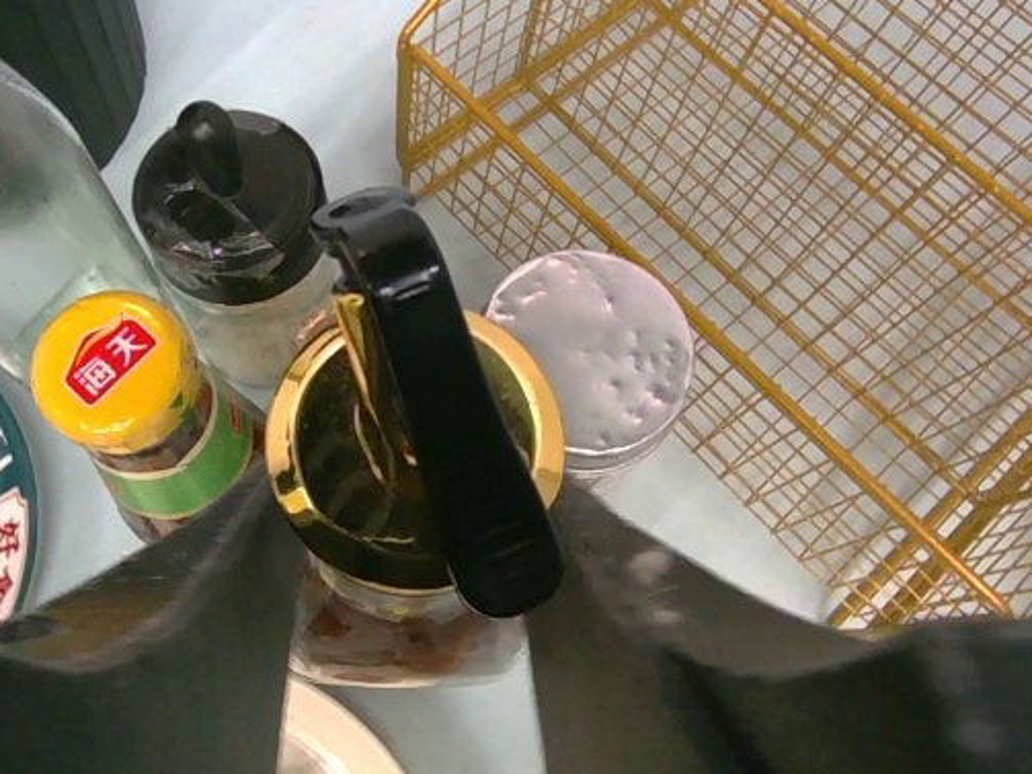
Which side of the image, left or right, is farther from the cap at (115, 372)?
right
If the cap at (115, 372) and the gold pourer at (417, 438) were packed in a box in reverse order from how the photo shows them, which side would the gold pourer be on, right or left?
left
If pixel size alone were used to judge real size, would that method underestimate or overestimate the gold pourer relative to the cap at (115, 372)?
overestimate
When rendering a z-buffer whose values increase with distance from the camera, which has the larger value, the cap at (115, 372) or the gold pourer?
the cap
